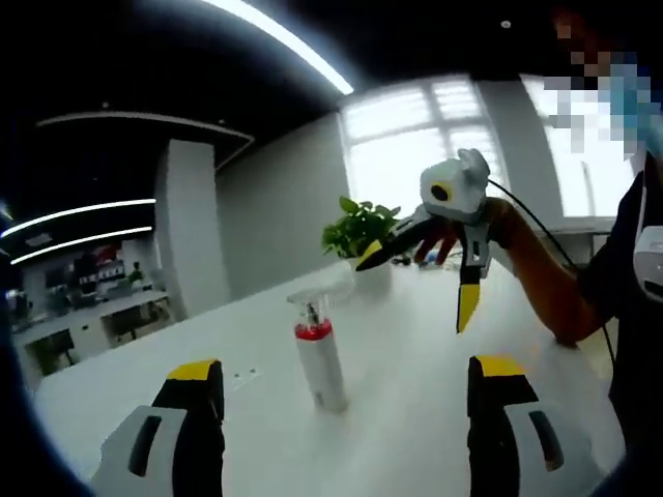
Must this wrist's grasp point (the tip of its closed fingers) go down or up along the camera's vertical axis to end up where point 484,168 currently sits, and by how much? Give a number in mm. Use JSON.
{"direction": "up", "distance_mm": 151}

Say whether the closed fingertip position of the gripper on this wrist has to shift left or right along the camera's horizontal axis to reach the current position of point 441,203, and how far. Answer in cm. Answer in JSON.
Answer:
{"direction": "right", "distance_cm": 11.7}

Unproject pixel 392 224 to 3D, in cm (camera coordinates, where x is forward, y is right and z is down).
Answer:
(86.9, 20.3, -15.0)

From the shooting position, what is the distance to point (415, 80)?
1.842 metres

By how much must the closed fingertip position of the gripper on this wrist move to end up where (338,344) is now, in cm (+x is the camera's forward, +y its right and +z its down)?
(32.7, -0.6, 12.9)

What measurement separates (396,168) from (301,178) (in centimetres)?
119.9

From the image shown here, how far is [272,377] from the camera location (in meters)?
0.345

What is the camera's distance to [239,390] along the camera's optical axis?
30.1 centimetres

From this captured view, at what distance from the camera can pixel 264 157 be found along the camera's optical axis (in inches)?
113.87

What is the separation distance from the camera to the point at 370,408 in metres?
0.244

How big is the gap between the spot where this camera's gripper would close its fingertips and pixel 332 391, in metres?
0.164

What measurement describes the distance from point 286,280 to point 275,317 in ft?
7.809

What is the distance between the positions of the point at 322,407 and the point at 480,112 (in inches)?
108.17

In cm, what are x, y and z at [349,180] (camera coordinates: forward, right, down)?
(239.8, 8.6, -92.1)

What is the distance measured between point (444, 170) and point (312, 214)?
2547mm

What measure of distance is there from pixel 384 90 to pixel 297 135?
1.302 metres

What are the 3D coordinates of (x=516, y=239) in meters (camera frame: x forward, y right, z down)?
(0.222, 0.230, -0.028)

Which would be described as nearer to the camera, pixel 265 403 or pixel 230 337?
pixel 265 403

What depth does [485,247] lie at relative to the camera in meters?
0.204

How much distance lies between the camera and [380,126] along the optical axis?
218.0 centimetres

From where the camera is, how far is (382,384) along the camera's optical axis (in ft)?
0.961

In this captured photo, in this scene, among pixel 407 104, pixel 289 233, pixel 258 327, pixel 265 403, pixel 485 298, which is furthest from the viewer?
pixel 289 233

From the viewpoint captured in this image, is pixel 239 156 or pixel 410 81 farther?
pixel 239 156

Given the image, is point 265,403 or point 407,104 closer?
point 265,403

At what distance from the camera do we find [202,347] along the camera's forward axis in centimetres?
47.7

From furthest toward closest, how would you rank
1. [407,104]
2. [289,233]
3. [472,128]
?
[289,233] > [407,104] > [472,128]

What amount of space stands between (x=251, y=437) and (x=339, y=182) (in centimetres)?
252.8
